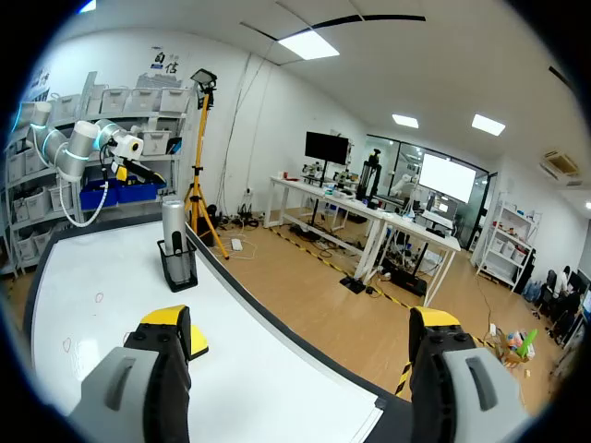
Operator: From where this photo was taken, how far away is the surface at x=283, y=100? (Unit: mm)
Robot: around 2757 millimeters
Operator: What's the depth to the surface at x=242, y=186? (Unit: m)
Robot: around 2.825 meters
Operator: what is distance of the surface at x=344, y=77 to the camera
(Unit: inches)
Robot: around 102.6 inches
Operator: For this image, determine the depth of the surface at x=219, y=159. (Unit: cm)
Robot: around 237.7 centimeters
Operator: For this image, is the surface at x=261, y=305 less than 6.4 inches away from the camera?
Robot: no
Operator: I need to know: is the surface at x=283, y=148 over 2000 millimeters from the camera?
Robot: yes
